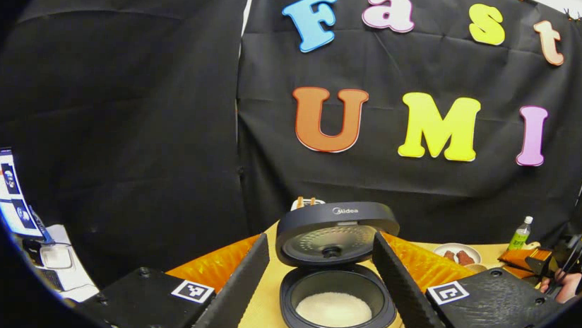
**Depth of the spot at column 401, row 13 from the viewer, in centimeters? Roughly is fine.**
63

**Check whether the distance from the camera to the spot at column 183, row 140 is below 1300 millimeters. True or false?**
true

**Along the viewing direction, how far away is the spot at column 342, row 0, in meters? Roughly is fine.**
0.70

